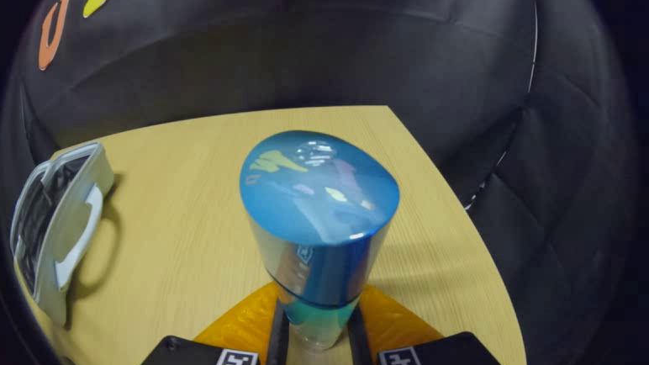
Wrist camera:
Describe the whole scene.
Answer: A gripper with orange fingers holds a shiny, rounded object with a blue top above a light wood-colored tabletop. A white item with a dark interior sits on the left side of the table. Black padded material fills the background, with bits of orange and yellow at the upper left.
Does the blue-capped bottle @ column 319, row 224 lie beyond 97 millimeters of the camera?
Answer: No.
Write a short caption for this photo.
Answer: Gripper holding a shiny blue-topped object
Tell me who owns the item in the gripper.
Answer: Can't tell from the photo
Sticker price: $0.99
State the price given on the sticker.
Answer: $0.99
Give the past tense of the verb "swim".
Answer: Swam
